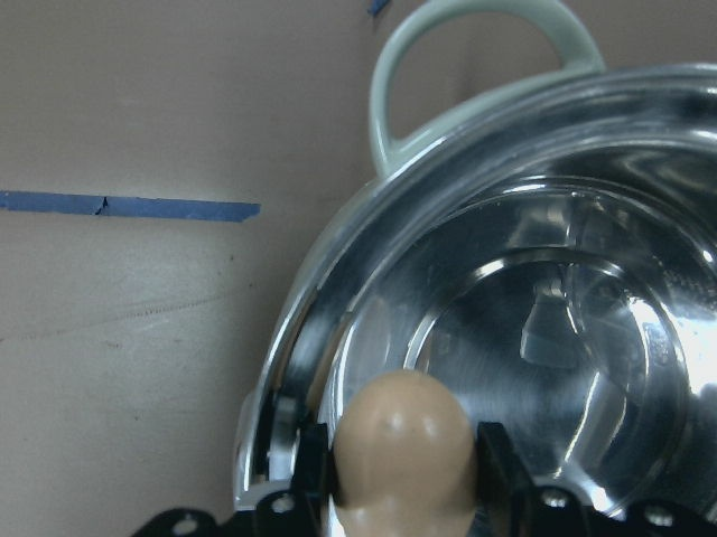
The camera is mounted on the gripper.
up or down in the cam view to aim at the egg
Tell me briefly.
Should be up.
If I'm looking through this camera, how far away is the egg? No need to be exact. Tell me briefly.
Its depth is about 5 inches.
